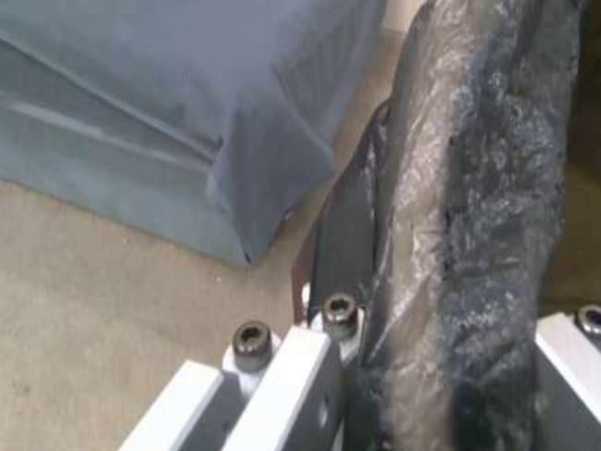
From where the picture was taken, the spot at pixel (334, 106) is about 31.6 inches away.
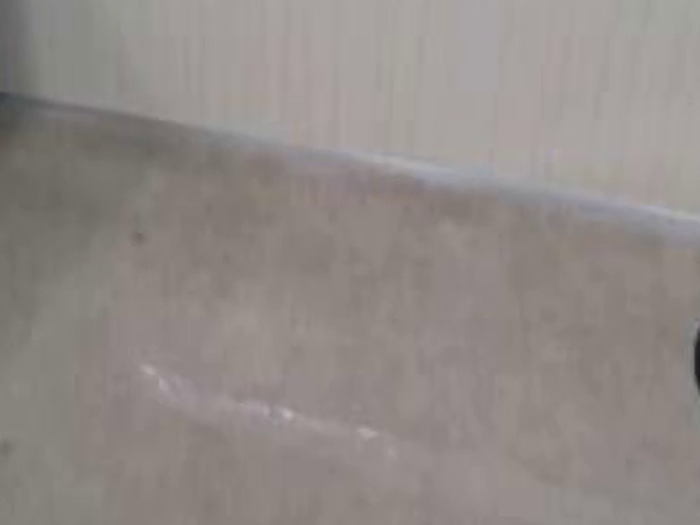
From where the picture was taken, the spot at pixel (610, 175) is about 42.6 inches away.
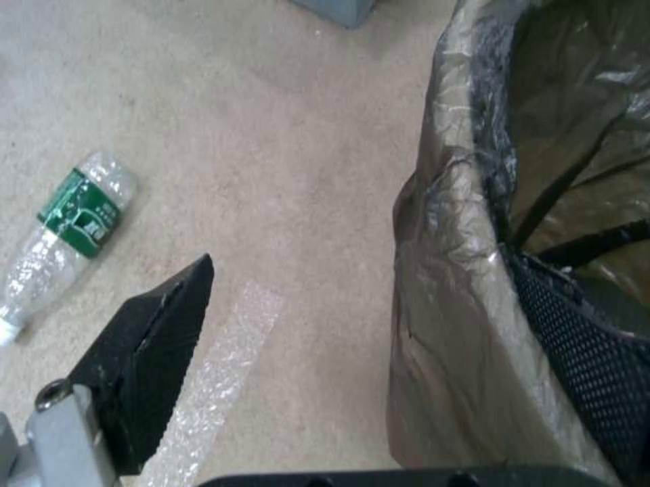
From where the picture was taken, the spot at pixel (187, 126) is about 18.3 inches away.
